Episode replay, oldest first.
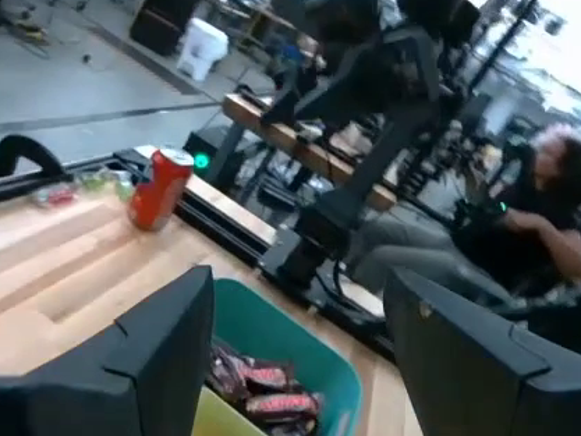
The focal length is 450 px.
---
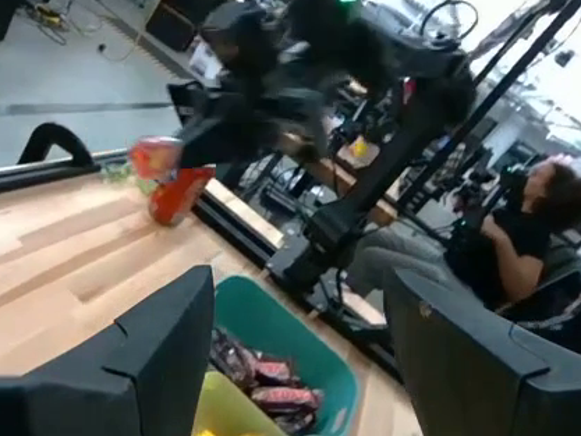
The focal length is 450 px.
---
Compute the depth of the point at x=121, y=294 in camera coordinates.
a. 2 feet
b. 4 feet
a
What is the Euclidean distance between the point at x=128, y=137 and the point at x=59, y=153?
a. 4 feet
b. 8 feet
b
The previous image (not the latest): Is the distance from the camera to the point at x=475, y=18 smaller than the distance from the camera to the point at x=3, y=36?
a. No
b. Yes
b
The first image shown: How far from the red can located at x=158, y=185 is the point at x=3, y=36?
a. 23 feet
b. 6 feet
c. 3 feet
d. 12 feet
d
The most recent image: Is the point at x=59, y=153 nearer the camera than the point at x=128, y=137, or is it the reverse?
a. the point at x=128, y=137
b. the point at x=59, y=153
b
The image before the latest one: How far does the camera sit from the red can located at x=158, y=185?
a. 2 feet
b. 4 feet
a
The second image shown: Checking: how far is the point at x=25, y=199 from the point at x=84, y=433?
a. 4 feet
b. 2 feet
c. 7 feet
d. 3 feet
b
